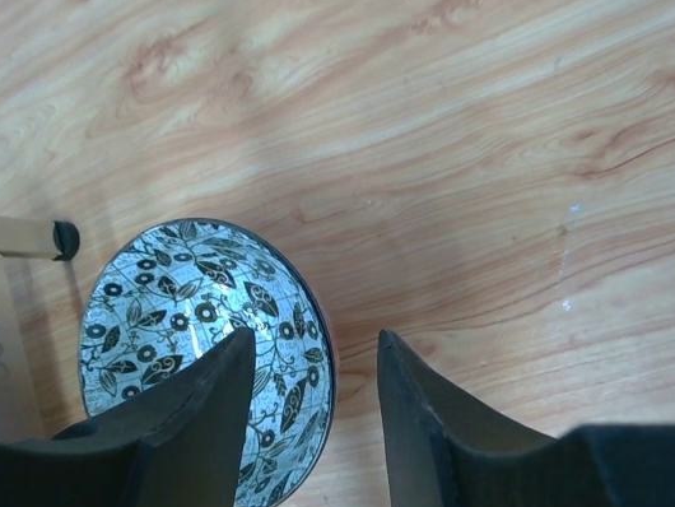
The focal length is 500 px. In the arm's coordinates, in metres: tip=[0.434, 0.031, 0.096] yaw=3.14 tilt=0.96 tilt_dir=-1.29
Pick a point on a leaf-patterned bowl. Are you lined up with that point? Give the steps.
Leaf-patterned bowl: at (194, 279)
Spot straight below the gripper: (341, 336)
Error right in the picture ≈ -0.085 m
Error up in the picture ≈ 0.021 m
Picture right, in the arm's axes = (cos(yaw), sin(yaw)) = (cos(3.14), sin(3.14)) = (-1.000, 0.002)
Picture up, in the arm's axes = (-sin(yaw), cos(yaw)) = (-0.002, -1.000)
Move = error right × picture right + error up × picture up = -0.085 × (-1.000, 0.002) + 0.021 × (-0.002, -1.000) = (0.085, -0.021) m
Target = tip + move = (0.434, 0.031) + (0.085, -0.021) = (0.519, 0.010) m
Distance to move = √(0.085² + (-0.021)²) = 0.088 m
Lined up (within 0.02 m)? 0.088 ≥ 0.02, so no
